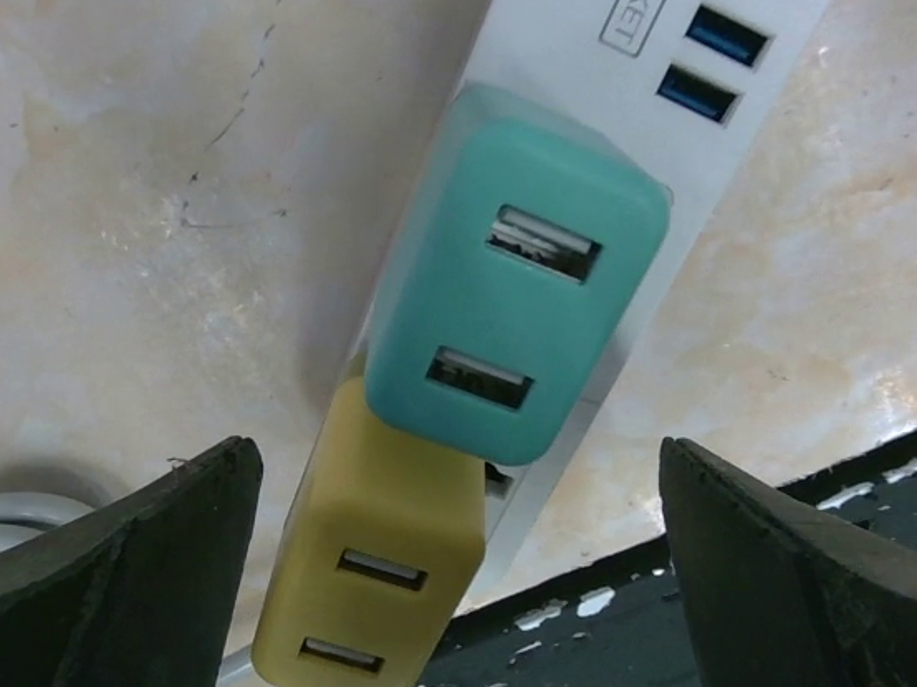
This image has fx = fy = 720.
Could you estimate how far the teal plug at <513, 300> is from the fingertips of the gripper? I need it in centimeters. 7.4cm
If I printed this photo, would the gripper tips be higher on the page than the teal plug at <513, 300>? no
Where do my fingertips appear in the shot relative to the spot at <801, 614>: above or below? above
